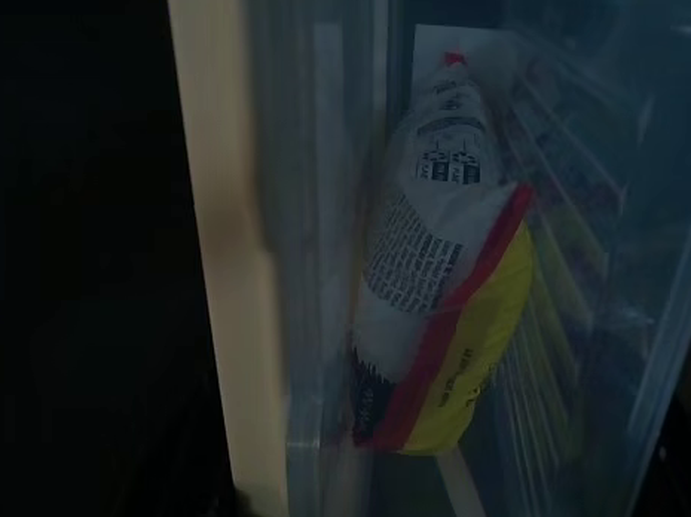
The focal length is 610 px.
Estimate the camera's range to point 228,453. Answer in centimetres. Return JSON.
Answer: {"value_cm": 7.2}
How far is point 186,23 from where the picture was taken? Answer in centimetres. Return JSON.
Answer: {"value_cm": 6.7}
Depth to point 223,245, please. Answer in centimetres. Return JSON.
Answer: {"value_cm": 6.9}
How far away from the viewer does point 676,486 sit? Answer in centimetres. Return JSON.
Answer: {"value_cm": 6.8}
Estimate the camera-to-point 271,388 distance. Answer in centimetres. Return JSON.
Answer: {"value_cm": 6.9}
